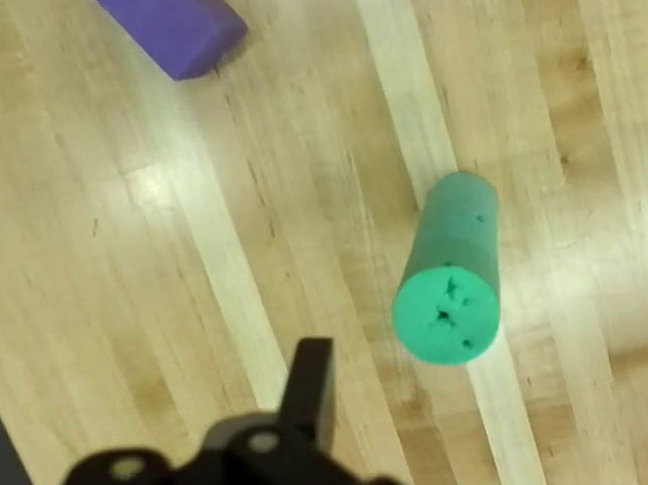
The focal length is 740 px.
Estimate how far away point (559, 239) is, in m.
0.405
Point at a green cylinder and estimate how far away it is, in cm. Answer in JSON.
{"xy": [446, 298], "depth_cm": 25.8}
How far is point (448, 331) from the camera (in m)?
0.262
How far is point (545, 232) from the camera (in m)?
0.405
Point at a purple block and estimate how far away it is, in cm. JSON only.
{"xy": [185, 26], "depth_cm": 35.4}
